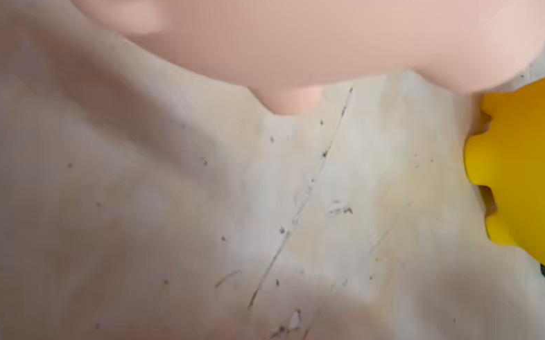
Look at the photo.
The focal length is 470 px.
the spot at (418, 334) depth (from camera) = 23.4 cm
the spot at (425, 174) distance from lens = 25.1 cm
range delta the spot at (487, 267) minus the spot at (150, 303) = 19.0 cm
